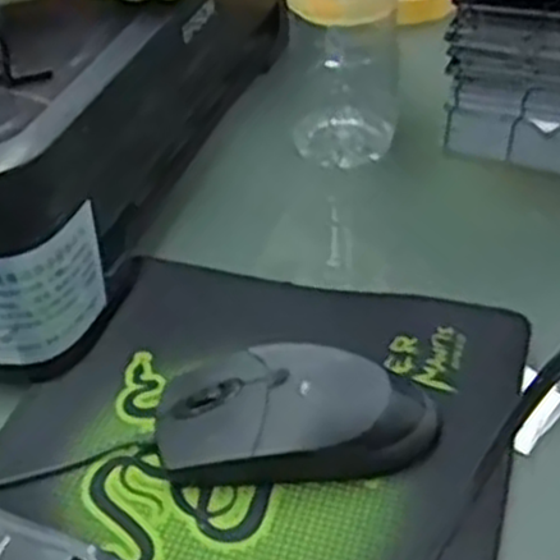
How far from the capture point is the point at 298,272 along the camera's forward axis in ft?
2.264

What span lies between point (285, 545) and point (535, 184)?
11.52 inches

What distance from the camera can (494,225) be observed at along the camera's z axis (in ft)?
1.939

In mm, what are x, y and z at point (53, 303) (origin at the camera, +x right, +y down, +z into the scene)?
(-99, 10, 420)

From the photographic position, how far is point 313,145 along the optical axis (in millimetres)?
593

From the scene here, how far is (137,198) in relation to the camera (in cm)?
50.3

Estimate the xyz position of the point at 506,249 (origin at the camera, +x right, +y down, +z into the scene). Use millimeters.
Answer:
(135, -18, 592)

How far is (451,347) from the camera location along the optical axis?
44.5 centimetres

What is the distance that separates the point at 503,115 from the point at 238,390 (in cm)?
26.3

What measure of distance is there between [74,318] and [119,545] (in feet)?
0.358

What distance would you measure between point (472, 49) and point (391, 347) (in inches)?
7.53

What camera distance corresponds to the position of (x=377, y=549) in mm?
371

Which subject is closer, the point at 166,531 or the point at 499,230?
the point at 166,531

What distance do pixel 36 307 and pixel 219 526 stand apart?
0.122m

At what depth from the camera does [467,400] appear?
42.3 centimetres

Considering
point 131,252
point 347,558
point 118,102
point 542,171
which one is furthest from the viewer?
point 542,171

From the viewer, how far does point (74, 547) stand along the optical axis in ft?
1.136

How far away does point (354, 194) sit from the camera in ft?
1.966

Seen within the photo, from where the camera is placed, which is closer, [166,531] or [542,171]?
[166,531]

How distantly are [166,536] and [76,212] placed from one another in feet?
0.462

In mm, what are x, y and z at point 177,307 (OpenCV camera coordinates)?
(-53, 14, 502)

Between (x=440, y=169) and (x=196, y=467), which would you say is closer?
(x=196, y=467)

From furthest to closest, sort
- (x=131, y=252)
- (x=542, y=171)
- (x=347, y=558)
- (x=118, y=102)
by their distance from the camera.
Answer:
(x=542, y=171) → (x=131, y=252) → (x=118, y=102) → (x=347, y=558)
